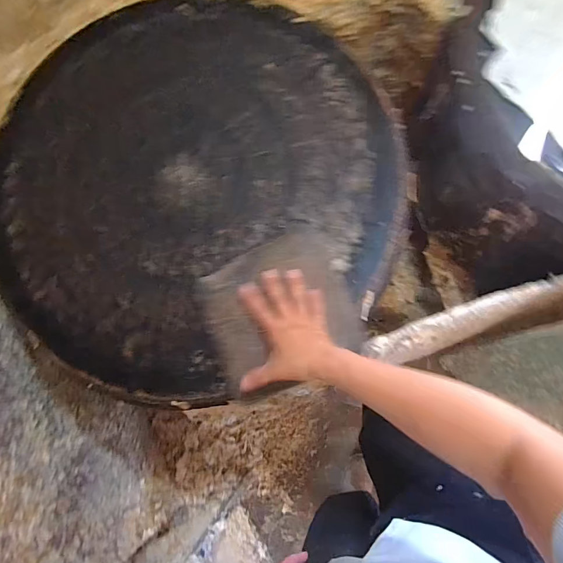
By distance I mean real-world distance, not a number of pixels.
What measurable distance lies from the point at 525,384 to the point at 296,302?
2.052 feet

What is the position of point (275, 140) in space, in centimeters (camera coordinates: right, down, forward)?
(-0.7, -20.8, 59.3)

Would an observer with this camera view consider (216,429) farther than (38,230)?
Yes

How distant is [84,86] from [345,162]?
43.6 cm

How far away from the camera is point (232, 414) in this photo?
3.797 ft

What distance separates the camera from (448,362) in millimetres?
1063

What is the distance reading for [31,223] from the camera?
60.7 cm

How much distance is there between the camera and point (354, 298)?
51.8 cm

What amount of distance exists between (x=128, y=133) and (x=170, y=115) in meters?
0.068

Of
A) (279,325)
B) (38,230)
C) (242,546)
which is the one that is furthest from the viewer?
(242,546)

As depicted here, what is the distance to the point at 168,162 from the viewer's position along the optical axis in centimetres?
59.4

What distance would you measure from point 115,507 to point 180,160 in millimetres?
767

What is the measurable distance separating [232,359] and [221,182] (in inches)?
10.19

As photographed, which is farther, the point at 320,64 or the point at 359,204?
the point at 320,64

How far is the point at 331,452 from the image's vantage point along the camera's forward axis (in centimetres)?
117.9

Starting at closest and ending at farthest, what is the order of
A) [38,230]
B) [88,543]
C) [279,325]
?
[279,325] → [38,230] → [88,543]

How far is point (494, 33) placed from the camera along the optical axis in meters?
0.565

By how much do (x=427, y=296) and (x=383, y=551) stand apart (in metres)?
0.800

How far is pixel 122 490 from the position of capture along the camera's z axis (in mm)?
893

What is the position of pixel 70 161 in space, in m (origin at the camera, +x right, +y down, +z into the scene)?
(-0.314, -0.176, 0.611)

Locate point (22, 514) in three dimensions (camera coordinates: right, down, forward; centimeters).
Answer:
(-43.8, 39.8, 64.3)

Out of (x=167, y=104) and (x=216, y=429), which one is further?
(x=216, y=429)

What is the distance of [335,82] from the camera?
1.951 ft
